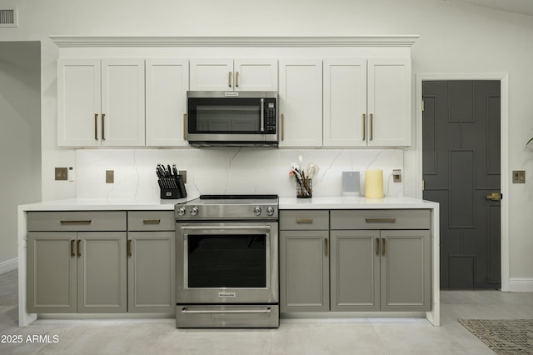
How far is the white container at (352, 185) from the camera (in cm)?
316.6
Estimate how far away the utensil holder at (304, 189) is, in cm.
309.8
